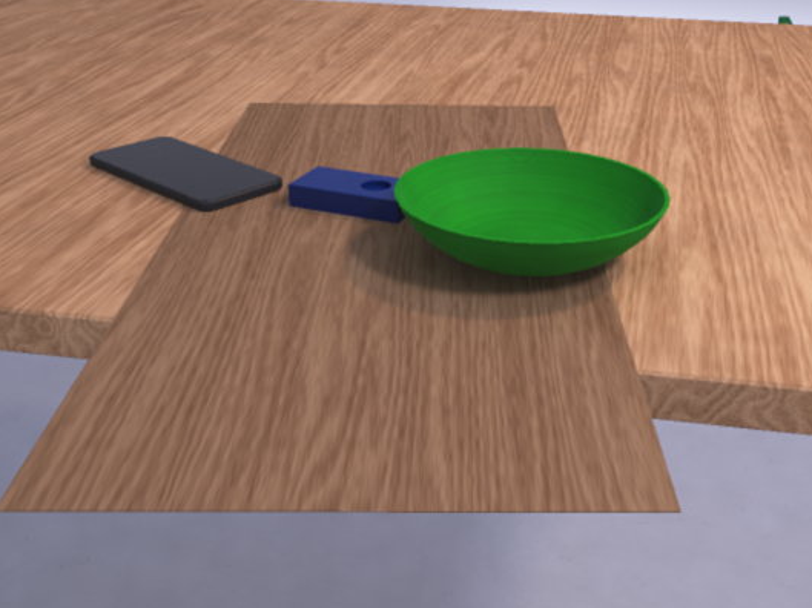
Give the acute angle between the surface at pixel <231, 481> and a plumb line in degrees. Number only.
90
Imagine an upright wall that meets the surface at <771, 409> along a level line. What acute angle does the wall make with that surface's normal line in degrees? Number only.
90
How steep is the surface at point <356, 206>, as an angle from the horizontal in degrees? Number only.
90
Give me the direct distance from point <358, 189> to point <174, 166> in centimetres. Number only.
15.9
